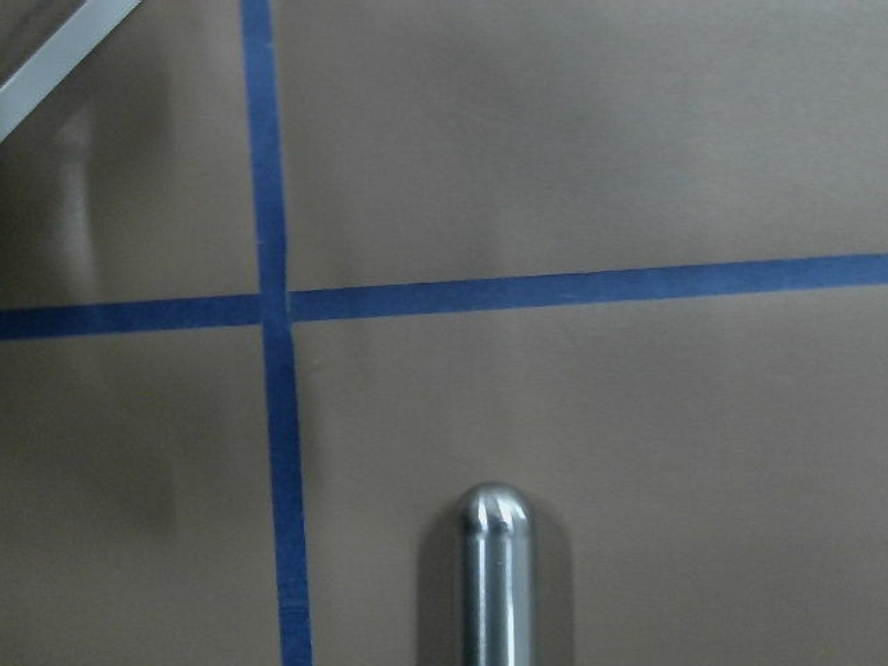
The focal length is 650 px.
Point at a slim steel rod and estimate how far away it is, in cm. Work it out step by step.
Position in the image: (494, 512)
Edge pixels: (461, 575), (533, 574)
Apparent size = sqrt((533 - 461)^2 + (575 - 574)^2) = 72 px
Real size ≈ 2.1 cm
Distance = focal length * real size / apparent size = 650 * 2.1 / 72 = 19.0 cm
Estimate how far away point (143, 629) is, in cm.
20.1
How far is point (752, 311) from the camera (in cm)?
19.7
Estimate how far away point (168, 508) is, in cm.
20.2
